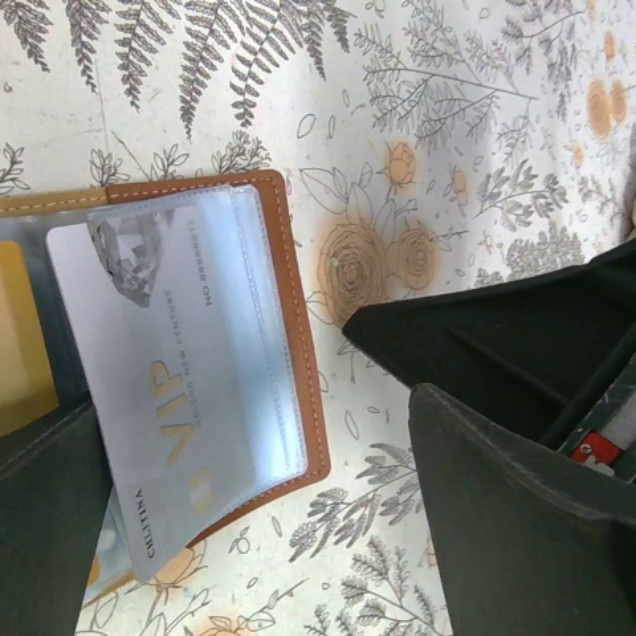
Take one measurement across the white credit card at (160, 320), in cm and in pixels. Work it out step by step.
True span ≈ 8.5 cm
Edges: (130, 206), (214, 519)
Apparent span = √((214 − 130)² + (519 − 206)²) = 324 px
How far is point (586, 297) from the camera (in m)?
0.169
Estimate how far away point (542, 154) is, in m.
0.324
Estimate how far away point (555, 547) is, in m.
0.074
